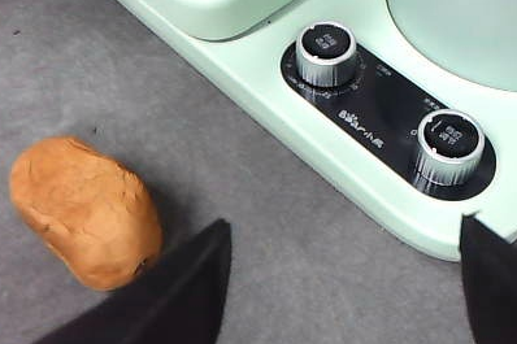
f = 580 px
Prompt: How much do the fingers need to go left or right to get in line with the potato? A rough figure will do.
Response: 12 cm left, more or less.

Prompt: How far in the gripper's pointing direction does the potato lie beyond the fingertips? A rough figure will do.
Response: 14 cm ahead.

